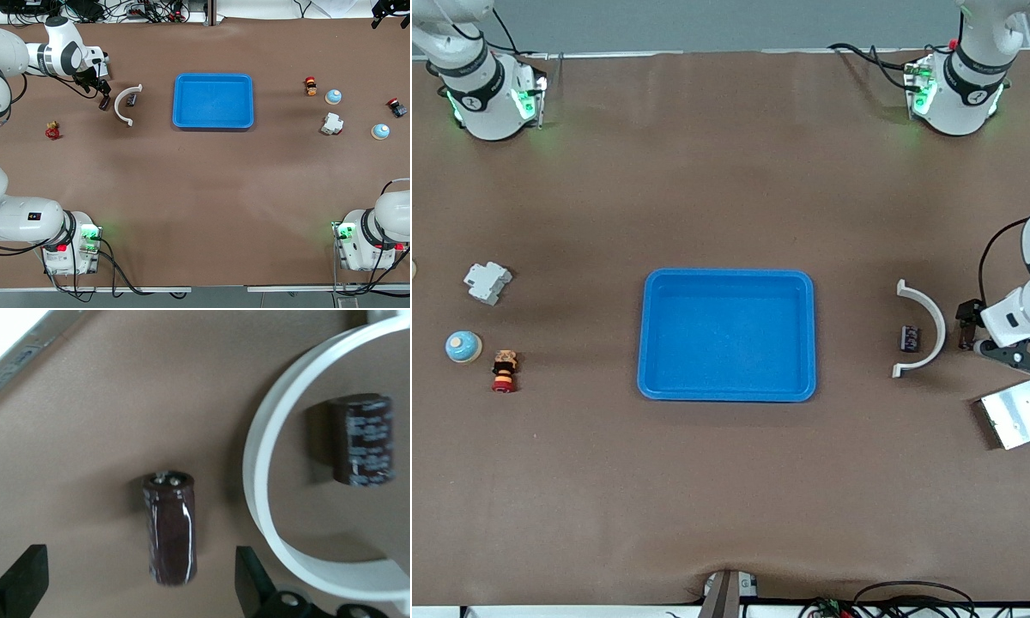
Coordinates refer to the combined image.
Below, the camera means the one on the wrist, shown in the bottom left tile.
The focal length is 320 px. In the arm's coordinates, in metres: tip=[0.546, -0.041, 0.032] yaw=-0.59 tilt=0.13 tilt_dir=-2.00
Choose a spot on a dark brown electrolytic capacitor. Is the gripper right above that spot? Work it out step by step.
Dark brown electrolytic capacitor: at (170, 527)
Where the gripper would land: (143, 526)
Offset right in the image ≈ 0.016 m
Offset up in the image ≈ 0.013 m
Image right, in the arm's axes = (cos(yaw), sin(yaw)) = (cos(-0.59), sin(-0.59)) = (0.831, -0.556)
Image up, in the arm's axes = (-sin(yaw), cos(yaw)) = (0.556, 0.831)
Move = offset right × image right + offset up × image up = 0.016 × (0.831, -0.556) + 0.013 × (0.556, 0.831) = (0.021, 0.002) m
Goal = tip + move = (0.546, -0.041) + (0.021, 0.002) = (0.567, -0.039) m
Length of the move = √(0.021² + 0.002²) = 0.021 m
Lined up (within 0.02 m)? 0.021 ≥ 0.02, so no
